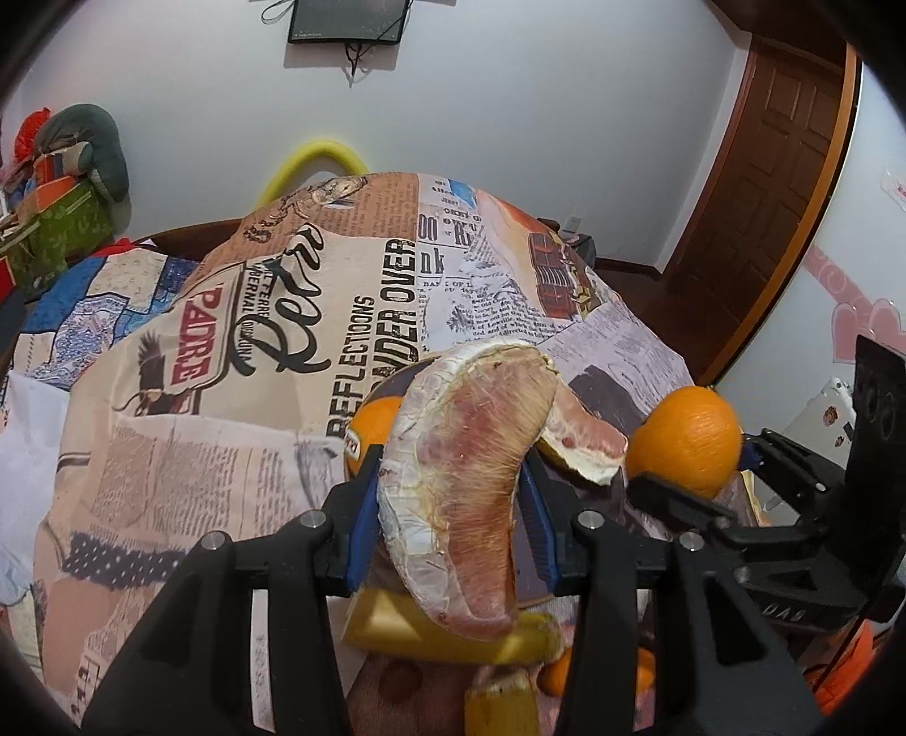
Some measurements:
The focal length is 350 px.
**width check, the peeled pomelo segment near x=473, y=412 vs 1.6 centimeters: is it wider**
yes

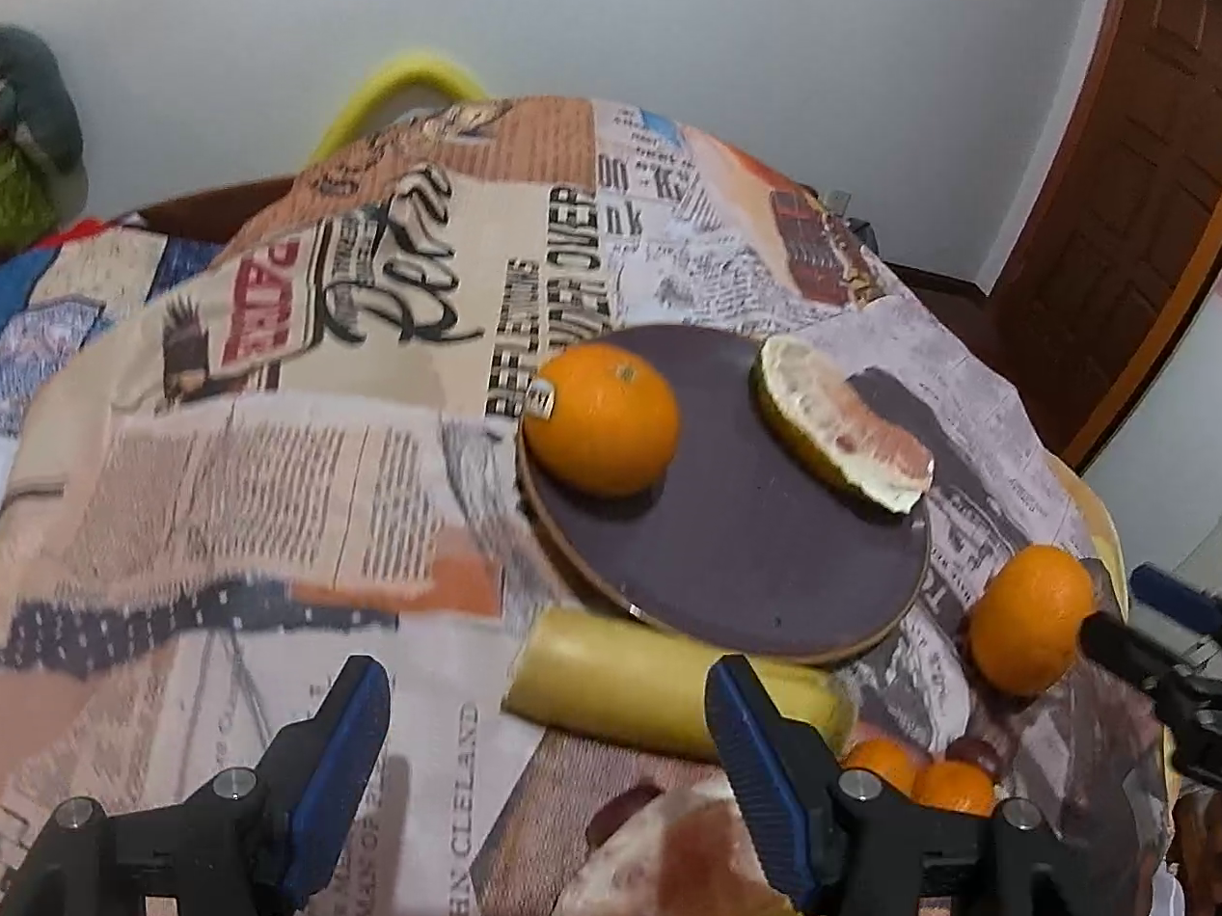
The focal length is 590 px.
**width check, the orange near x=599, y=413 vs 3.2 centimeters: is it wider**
yes

